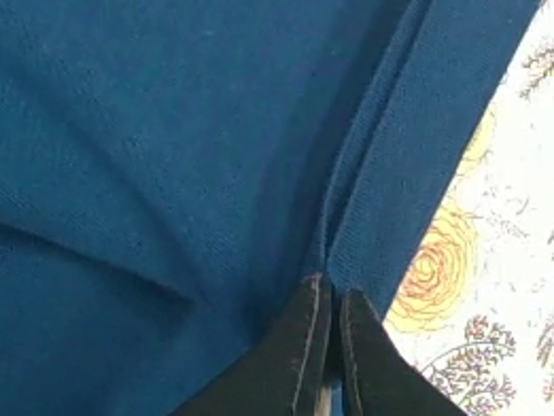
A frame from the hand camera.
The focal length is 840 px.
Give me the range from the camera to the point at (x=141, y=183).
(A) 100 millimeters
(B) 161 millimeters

B

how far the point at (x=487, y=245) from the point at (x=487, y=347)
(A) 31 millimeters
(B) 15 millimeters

A

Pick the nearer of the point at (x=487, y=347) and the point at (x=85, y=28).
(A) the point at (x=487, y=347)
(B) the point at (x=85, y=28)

B

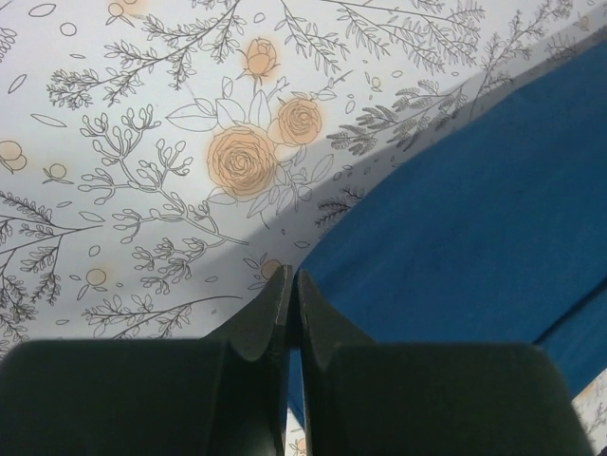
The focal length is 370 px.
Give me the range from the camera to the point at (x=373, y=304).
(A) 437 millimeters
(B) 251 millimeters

B

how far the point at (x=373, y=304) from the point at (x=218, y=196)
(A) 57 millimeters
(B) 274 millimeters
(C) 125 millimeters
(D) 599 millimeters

C

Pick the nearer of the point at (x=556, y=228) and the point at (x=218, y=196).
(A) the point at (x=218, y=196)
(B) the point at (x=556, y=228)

A

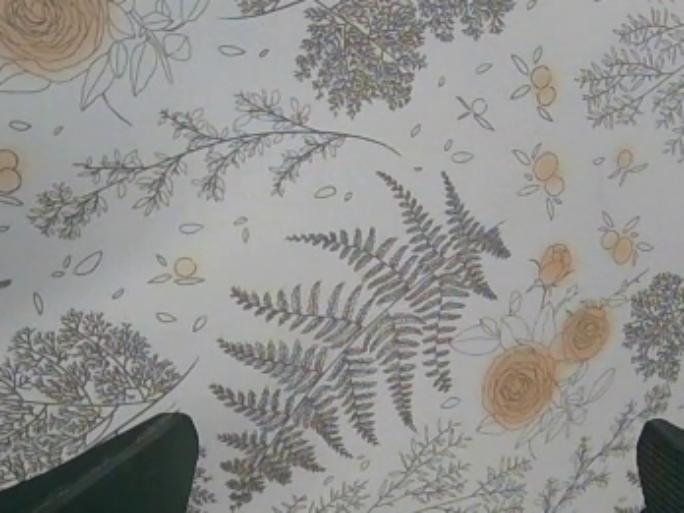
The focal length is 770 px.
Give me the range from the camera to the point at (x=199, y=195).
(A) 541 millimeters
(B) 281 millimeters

B

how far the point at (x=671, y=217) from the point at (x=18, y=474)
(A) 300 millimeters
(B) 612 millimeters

A

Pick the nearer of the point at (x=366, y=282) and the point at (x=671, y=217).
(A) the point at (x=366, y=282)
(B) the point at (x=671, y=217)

A

